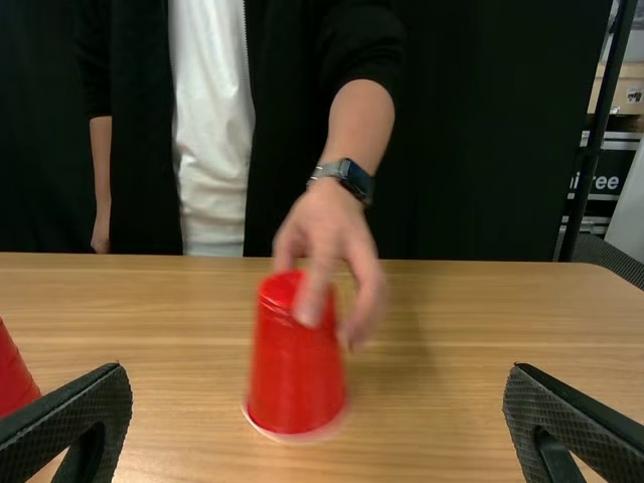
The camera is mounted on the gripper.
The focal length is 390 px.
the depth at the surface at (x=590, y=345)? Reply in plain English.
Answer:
About 43.1 centimeters.
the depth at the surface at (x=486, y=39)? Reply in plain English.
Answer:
About 73.0 centimeters.
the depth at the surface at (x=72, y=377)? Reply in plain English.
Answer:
About 37.4 centimeters.
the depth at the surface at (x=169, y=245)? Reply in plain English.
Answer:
About 69.3 centimeters.
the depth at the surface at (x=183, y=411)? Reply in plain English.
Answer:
About 33.9 centimeters.
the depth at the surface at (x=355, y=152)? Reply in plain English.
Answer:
About 40.3 centimeters.
